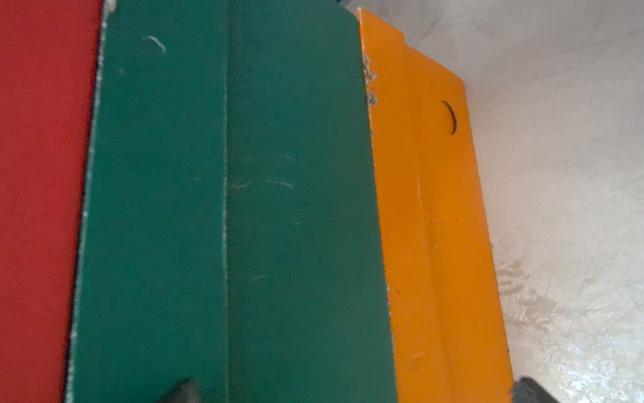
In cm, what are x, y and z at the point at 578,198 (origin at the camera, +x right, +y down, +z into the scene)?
(16.1, -0.2, 19.5)

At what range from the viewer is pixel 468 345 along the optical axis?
0.636 feet

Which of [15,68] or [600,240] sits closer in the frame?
[15,68]

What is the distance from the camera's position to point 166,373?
100mm

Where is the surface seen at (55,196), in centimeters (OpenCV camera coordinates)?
(-7.0, -0.1, 9.8)

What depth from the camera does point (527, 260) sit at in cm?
21.7

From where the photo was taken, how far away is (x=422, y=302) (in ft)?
0.575

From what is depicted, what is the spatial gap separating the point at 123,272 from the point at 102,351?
1.9 centimetres

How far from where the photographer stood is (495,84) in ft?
0.818

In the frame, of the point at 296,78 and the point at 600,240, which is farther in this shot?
the point at 600,240

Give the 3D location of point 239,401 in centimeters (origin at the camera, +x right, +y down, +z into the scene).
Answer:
(-2.6, 6.0, 11.0)

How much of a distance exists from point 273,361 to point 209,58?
4.16 inches

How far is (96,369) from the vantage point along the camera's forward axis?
91mm

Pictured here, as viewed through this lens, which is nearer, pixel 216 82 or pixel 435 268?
pixel 216 82

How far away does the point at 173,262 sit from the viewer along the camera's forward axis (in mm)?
108

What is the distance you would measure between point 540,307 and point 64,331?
24.2 cm

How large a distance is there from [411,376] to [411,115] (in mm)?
140

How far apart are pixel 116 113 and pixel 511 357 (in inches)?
10.04

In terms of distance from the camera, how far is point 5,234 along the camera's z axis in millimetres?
91

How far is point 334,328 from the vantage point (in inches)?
5.40

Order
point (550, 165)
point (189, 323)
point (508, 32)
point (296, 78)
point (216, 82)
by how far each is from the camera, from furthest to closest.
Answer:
point (508, 32) > point (550, 165) > point (296, 78) > point (216, 82) > point (189, 323)

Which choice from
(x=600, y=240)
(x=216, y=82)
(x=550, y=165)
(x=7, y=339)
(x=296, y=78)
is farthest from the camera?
(x=550, y=165)

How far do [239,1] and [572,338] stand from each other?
0.248 metres
